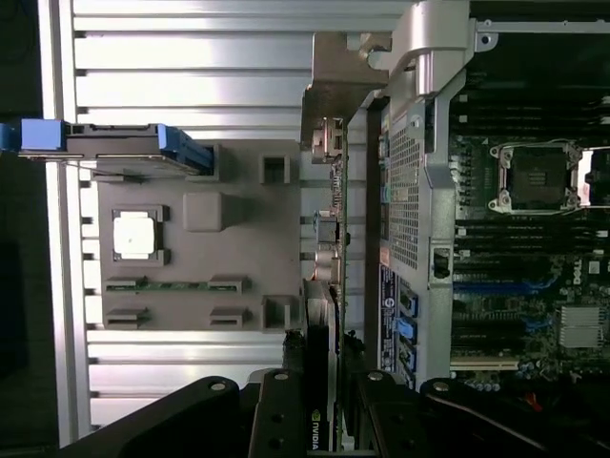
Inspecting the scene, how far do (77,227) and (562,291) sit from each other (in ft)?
1.757

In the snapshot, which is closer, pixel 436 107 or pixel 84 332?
pixel 436 107

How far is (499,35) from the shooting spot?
24.1cm

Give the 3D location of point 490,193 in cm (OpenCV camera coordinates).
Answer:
(19.6, -4.2, 39.3)

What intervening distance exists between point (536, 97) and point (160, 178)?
40.2 centimetres

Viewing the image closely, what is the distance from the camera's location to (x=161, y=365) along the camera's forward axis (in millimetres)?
425

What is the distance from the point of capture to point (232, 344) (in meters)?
0.424

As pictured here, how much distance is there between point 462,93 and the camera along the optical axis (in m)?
0.381

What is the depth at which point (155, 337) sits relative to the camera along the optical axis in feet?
1.388

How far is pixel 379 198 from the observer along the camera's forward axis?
397 millimetres

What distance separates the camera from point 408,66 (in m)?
0.268

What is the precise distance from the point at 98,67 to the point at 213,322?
30.3cm

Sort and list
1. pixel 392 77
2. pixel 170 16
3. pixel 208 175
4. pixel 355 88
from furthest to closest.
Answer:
pixel 170 16, pixel 208 175, pixel 392 77, pixel 355 88

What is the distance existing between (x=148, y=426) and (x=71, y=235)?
404 millimetres

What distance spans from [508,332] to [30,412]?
61.21 inches

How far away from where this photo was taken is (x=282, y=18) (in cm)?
39.9

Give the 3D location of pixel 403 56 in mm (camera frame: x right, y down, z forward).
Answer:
(68, -120, 254)

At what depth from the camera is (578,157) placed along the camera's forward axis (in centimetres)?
38.7

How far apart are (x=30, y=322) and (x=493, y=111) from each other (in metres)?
1.497

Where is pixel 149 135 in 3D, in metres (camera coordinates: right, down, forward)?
(-0.106, -0.067, 0.256)

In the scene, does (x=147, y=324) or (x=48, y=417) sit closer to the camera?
(x=147, y=324)

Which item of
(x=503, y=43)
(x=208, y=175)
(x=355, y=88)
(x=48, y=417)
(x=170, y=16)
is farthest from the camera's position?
(x=48, y=417)

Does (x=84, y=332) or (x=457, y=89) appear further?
(x=84, y=332)
